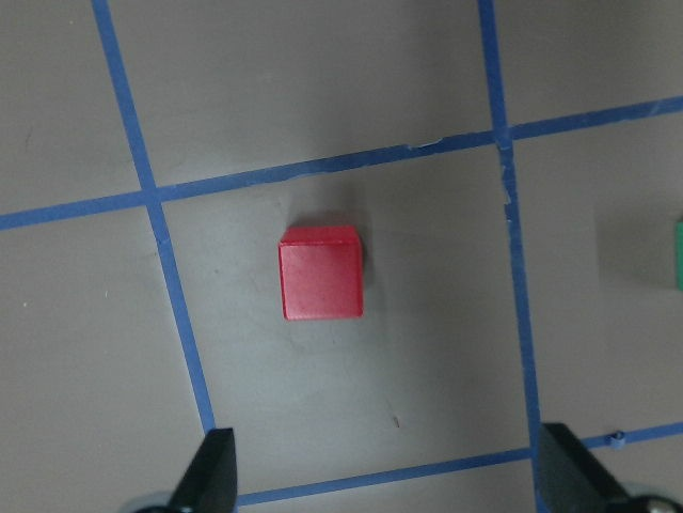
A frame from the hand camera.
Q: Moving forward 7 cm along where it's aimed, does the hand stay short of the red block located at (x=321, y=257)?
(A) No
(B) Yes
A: B
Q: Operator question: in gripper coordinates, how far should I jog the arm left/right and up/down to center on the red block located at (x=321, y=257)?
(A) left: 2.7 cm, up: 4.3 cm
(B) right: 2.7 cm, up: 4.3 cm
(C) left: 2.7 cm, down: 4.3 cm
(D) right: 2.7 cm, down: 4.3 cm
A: A
